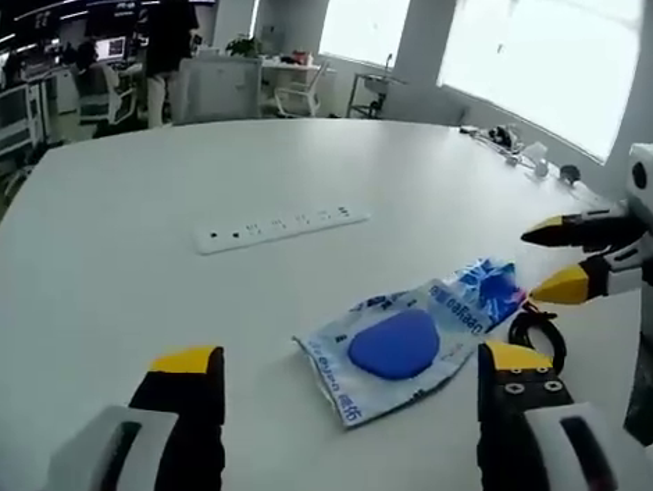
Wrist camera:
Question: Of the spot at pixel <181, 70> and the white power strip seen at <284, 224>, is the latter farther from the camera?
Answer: No

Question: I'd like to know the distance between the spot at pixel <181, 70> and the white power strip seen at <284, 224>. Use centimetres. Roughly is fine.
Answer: Around 127 centimetres

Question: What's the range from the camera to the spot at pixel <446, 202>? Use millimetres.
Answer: Around 624 millimetres

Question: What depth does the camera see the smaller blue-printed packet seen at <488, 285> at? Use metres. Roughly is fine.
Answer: Around 0.38 metres

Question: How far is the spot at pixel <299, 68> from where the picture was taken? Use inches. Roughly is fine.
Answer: Around 115 inches

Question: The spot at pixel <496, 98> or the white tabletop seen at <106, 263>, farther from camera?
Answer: The spot at pixel <496, 98>

